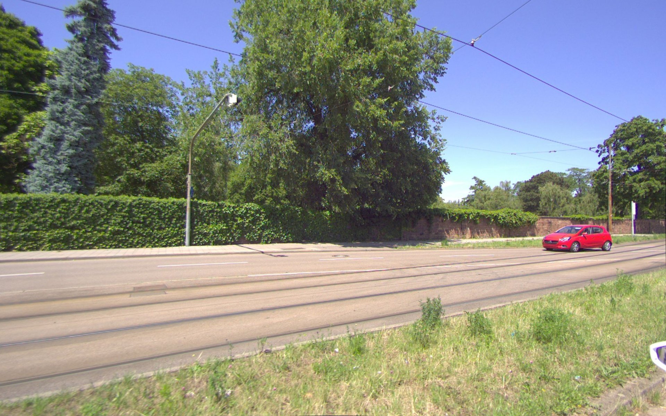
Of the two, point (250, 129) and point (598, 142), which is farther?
point (598, 142)

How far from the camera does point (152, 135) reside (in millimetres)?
25290

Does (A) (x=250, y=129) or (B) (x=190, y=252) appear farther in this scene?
(A) (x=250, y=129)

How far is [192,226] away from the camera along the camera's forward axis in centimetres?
1828

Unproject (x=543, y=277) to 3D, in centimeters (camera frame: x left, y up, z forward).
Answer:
(-556, -173, 914)

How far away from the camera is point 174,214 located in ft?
58.7

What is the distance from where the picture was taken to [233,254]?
45.2 feet

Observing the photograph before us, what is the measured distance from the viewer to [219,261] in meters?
11.9

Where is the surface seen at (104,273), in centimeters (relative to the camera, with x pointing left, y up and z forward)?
(638, -167, 943)

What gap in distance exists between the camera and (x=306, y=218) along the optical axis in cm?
2165

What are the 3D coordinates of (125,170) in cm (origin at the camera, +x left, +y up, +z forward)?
(1422, 259, 2308)

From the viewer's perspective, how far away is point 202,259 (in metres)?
12.4

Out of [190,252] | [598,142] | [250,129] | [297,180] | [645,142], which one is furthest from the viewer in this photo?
[598,142]

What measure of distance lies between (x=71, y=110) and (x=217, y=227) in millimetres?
8702

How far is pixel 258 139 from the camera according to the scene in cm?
1893

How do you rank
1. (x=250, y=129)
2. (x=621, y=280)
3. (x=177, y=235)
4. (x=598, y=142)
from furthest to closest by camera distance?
1. (x=598, y=142)
2. (x=250, y=129)
3. (x=177, y=235)
4. (x=621, y=280)

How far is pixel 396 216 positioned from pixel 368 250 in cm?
955

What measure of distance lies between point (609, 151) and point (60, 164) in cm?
6189

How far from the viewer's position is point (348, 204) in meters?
20.6

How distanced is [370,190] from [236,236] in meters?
9.15

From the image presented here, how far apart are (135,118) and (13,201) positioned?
1168 cm

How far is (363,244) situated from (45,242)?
14638 mm

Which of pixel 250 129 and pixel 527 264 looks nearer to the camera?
pixel 527 264
